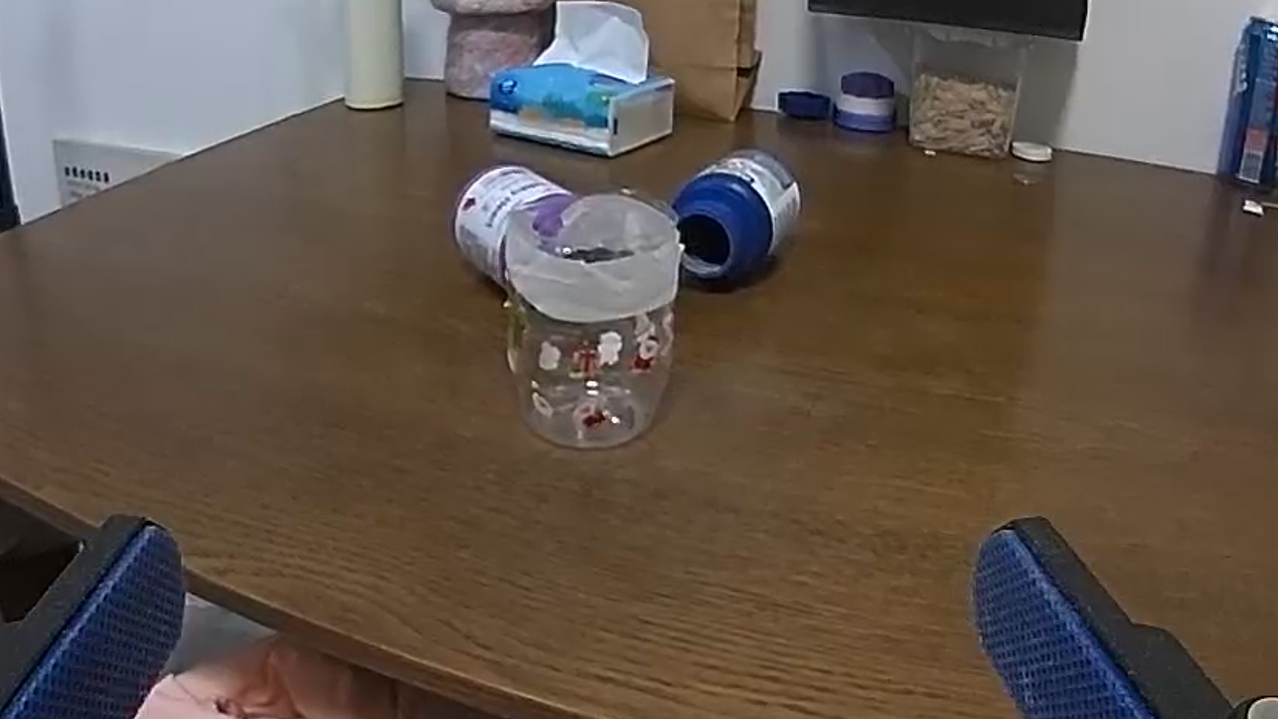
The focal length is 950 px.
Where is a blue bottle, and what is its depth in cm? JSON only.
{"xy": [736, 214], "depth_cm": 52.2}
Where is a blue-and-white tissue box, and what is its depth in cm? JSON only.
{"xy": [581, 109], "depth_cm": 79.0}
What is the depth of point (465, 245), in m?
0.53
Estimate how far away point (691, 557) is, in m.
0.32
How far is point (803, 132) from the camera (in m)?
0.89
